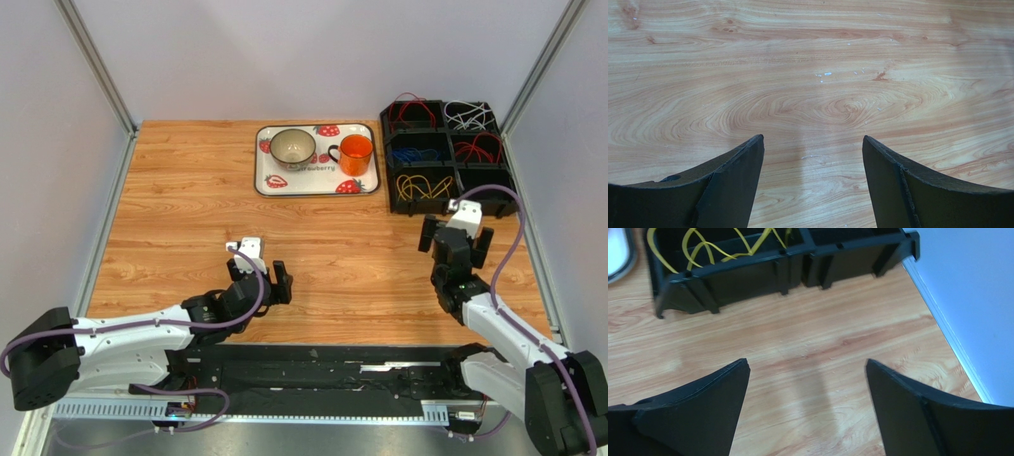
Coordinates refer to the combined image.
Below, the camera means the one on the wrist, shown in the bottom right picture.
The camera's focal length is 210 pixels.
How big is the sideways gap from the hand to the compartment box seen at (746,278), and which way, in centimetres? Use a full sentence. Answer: The left/right displacement of the compartment box seen at (746,278) relative to the tool tip is 6.5 cm left.
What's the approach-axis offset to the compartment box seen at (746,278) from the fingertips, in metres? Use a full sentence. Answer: The forward offset of the compartment box seen at (746,278) from the gripper's fingertips along the tool axis is 0.106 m.
